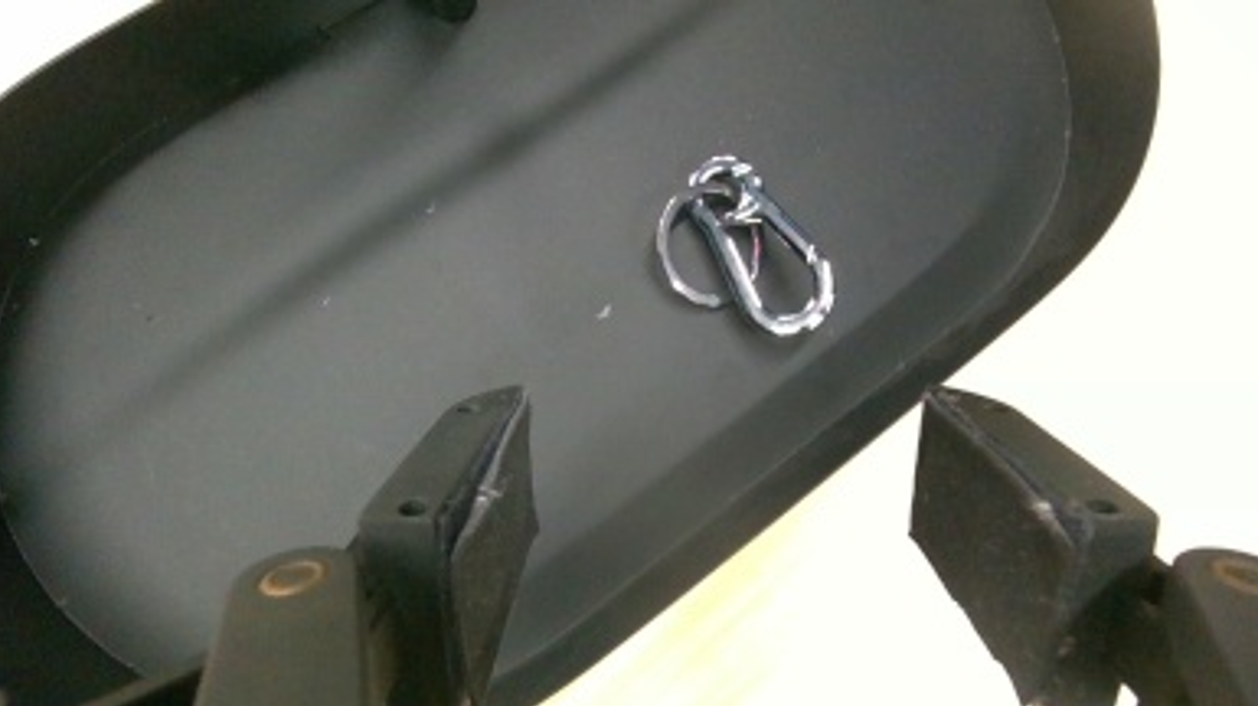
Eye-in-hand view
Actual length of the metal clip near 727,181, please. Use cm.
About 4.9 cm.

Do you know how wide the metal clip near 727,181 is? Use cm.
About 3.3 cm.

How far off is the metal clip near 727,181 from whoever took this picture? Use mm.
About 182 mm.

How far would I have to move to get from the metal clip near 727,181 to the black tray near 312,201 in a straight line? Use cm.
About 10.1 cm.

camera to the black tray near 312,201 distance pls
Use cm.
About 16.5 cm.

